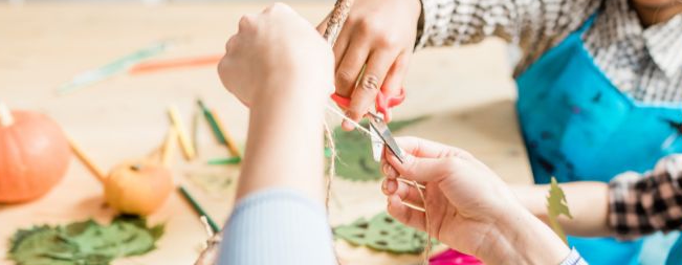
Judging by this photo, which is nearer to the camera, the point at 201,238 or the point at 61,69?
the point at 201,238

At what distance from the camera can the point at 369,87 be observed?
0.76 meters

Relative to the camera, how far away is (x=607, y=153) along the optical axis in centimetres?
111

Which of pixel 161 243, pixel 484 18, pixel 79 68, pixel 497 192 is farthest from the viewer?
pixel 79 68

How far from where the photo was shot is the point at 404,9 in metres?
0.88

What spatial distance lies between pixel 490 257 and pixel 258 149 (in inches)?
11.7

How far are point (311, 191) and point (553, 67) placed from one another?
753 millimetres

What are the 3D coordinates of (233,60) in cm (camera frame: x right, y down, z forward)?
(-9, -6, 61)

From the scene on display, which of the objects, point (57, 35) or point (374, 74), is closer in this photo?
point (374, 74)

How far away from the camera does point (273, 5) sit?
2.05 feet

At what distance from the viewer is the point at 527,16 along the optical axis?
43.3 inches

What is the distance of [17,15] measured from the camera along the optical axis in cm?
159

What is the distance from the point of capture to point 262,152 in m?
0.52

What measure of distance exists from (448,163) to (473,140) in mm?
358

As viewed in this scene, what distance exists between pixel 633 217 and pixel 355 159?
0.37m

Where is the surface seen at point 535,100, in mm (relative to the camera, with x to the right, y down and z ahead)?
(303, -50, 1173)

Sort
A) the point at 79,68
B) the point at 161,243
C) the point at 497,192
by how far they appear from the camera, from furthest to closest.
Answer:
1. the point at 79,68
2. the point at 161,243
3. the point at 497,192

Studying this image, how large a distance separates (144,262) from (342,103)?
0.28 meters

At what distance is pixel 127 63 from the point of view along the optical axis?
52.6 inches

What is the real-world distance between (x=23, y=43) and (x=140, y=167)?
0.67 meters

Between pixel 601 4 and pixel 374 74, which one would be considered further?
pixel 601 4

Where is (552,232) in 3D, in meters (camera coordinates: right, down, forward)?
(0.20, 0.09, 0.71)

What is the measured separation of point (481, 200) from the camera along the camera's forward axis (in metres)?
0.72
